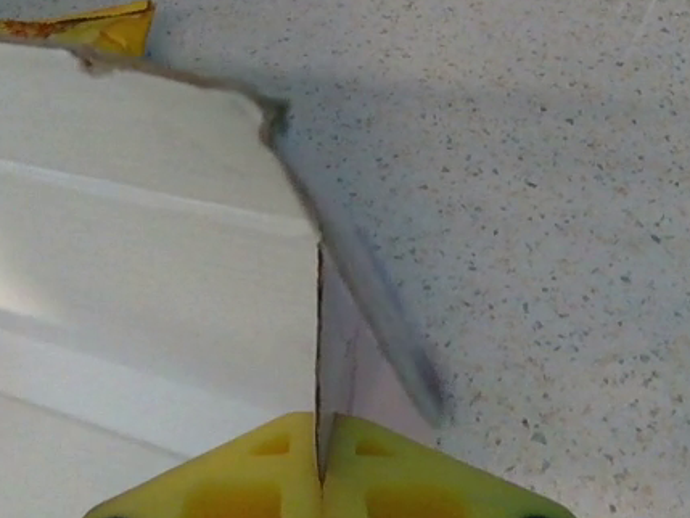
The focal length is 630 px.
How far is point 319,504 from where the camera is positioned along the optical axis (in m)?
0.068

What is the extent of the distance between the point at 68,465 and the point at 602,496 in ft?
0.636

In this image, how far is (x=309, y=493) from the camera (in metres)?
0.070

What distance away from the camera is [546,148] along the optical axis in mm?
309

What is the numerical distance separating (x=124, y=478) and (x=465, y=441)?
12.7cm

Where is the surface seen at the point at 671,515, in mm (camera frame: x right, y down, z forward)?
(112, 88, 227)

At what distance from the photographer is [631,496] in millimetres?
230

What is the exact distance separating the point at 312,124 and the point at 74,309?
17.8 centimetres

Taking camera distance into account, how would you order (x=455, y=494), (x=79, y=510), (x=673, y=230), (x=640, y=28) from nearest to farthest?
(x=455, y=494)
(x=79, y=510)
(x=673, y=230)
(x=640, y=28)

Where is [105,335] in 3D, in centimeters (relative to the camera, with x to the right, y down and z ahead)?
(-7.2, 2.3, 18.7)

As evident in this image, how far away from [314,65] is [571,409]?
21.7cm

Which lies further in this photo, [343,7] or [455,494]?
[343,7]

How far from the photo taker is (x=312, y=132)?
319 millimetres

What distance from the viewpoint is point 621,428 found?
0.242 meters

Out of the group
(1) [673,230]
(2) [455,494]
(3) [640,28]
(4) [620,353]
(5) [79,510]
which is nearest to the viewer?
(2) [455,494]

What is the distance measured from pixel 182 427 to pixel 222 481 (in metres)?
0.157

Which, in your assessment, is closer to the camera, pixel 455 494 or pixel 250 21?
pixel 455 494

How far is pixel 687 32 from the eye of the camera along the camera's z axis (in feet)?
1.133

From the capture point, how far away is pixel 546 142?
31.1 cm

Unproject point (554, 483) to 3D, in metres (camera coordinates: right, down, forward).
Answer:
(0.074, 0.080, 0.233)

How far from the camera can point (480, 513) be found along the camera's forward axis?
0.066m

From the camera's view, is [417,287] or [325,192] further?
[325,192]

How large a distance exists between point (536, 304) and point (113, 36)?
241 millimetres
